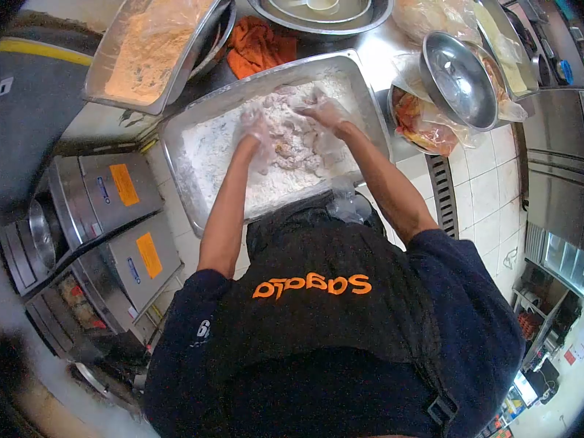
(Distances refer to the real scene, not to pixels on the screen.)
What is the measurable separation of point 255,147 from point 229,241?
0.670 feet

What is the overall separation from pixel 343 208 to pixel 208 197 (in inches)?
15.67

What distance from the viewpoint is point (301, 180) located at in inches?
22.87

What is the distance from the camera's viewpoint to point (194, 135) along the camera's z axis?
55.8cm

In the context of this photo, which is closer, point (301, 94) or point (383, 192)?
point (383, 192)

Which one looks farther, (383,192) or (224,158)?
(224,158)

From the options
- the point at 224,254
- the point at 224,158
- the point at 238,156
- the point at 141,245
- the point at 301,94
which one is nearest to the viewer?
the point at 224,254

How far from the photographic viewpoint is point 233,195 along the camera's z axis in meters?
0.43

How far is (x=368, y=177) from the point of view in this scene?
41.5 centimetres

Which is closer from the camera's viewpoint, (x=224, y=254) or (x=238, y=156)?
(x=224, y=254)

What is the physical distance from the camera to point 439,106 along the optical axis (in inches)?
12.92

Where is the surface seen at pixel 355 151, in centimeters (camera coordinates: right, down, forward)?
(12.7, -13.4, 42.2)

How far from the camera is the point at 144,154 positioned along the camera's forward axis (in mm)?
1328

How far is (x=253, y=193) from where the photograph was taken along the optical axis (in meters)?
0.59

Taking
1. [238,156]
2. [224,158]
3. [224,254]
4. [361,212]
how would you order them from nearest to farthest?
[361,212]
[224,254]
[238,156]
[224,158]

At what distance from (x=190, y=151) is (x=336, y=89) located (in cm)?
43.4

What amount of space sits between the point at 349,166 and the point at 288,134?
0.19 metres

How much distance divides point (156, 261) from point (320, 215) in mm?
1099

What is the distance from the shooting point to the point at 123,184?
0.96 meters

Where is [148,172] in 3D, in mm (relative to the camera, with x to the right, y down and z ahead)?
(-973, -307, 1269)

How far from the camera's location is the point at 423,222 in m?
0.33

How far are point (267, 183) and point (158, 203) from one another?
1025mm

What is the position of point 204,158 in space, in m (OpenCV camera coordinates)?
(-0.243, -0.168, 0.575)
